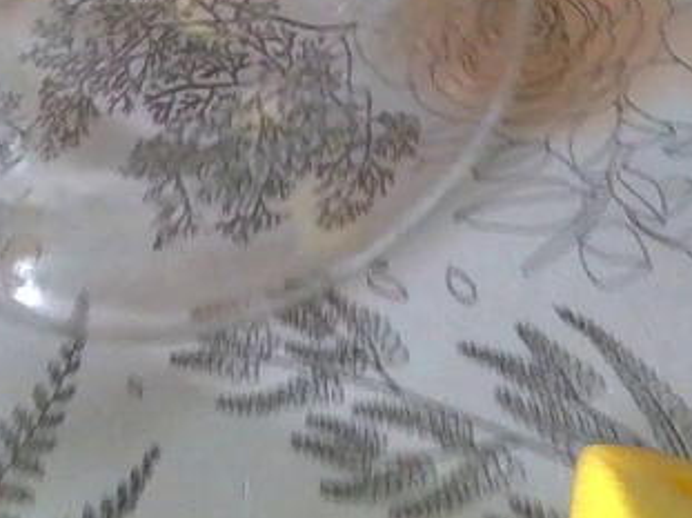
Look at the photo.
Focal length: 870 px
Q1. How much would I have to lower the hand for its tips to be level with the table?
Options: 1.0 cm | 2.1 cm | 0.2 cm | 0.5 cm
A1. 2.1 cm

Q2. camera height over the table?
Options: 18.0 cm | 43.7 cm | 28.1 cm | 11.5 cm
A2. 11.5 cm

